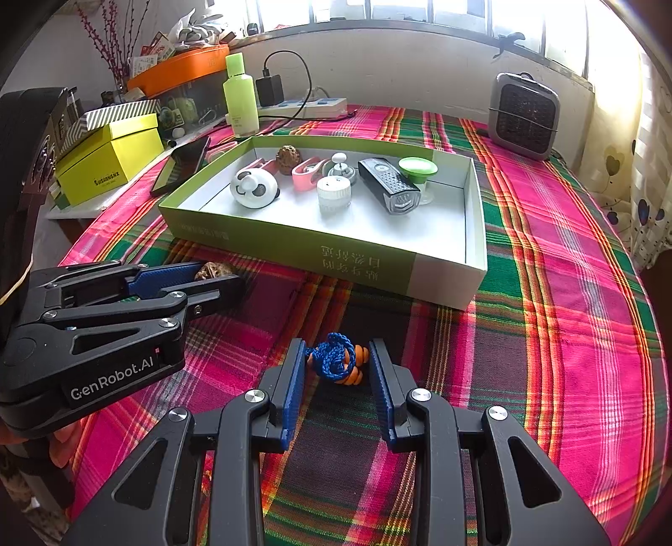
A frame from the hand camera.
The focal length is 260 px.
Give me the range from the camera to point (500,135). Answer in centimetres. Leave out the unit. 29.2
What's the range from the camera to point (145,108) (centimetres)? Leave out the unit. 34.0
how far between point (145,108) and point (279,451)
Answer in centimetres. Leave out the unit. 62.6
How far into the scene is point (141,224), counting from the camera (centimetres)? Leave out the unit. 23.1
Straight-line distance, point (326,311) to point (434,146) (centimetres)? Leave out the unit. 27.9
